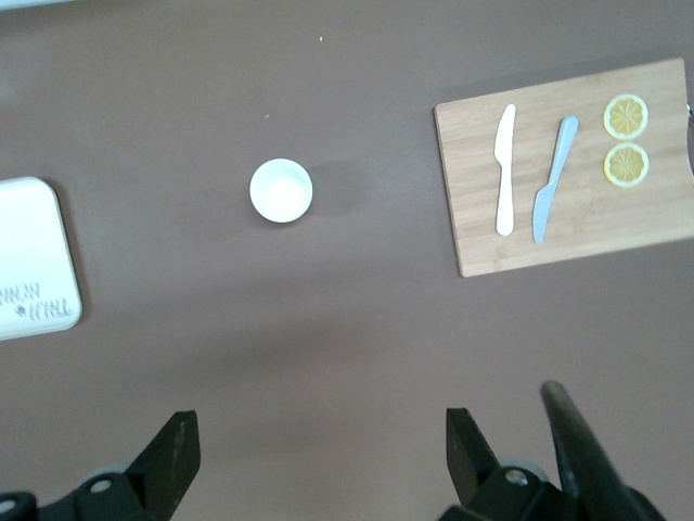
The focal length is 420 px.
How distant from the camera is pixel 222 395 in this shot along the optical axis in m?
0.625

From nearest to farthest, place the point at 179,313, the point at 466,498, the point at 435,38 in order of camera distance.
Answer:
the point at 466,498, the point at 435,38, the point at 179,313

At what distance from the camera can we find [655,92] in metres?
0.552

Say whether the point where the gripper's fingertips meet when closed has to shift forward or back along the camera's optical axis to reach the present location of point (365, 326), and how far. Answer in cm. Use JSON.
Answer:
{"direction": "forward", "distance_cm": 44.4}

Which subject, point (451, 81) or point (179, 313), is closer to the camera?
point (451, 81)

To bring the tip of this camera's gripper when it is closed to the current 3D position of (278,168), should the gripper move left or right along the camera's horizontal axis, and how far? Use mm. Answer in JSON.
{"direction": "left", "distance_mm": 87}

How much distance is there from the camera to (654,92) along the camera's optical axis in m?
0.552

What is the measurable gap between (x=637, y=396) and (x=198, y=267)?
2.188 ft

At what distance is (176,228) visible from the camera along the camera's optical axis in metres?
0.600

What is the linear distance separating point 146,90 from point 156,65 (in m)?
0.037

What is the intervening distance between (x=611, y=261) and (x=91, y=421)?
2.634 feet

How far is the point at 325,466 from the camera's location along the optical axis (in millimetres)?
633

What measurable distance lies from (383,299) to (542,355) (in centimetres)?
24.6

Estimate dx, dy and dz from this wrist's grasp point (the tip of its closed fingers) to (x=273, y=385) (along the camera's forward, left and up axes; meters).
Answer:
(0.457, 0.102, -0.123)

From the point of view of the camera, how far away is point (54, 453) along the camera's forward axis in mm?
641

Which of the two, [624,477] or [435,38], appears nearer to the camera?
[435,38]

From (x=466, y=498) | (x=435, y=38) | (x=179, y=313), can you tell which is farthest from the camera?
(x=179, y=313)

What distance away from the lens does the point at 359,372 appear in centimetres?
61.6

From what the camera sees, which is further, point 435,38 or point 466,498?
point 435,38

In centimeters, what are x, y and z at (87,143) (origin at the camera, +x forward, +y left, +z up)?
(58.9, 37.2, 16.8)

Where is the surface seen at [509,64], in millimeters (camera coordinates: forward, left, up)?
(563, -216, 267)

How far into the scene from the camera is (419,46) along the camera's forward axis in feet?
1.850

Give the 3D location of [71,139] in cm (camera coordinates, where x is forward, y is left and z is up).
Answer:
(58.8, 39.5, 17.4)

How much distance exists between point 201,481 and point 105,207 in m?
0.435

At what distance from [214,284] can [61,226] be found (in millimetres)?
236

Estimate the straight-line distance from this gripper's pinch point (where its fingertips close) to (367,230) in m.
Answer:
0.443

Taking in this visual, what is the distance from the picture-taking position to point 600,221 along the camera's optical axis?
1.872 feet
